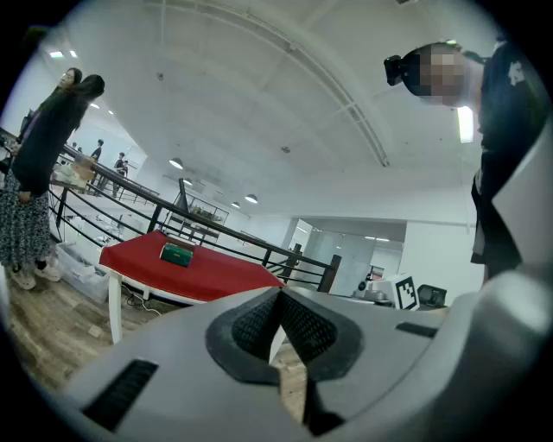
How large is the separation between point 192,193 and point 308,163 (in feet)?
19.45

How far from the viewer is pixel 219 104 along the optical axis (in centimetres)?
257.1

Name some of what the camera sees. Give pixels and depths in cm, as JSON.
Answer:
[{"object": "packet", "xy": [177, 254], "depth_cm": 61.3}]

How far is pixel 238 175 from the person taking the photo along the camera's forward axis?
18.708 ft

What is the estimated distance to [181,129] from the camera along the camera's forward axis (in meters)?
3.57

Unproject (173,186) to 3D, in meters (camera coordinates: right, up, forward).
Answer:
(-5.539, 1.872, 5.751)

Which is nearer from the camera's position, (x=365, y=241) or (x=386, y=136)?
(x=386, y=136)

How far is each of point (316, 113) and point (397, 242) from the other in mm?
4342

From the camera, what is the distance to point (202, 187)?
246.94 inches

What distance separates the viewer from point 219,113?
286.5 centimetres

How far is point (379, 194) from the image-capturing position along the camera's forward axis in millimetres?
2430

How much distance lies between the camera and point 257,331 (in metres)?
0.07

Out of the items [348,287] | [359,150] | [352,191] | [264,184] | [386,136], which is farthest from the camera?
[264,184]

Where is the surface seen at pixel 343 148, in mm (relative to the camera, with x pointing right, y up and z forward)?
(1609, 1761, 2740)

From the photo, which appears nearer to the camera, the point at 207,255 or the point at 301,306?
the point at 301,306

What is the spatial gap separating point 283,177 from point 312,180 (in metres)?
1.19

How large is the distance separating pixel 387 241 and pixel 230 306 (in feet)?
16.70

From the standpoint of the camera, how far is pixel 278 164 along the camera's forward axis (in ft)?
14.22
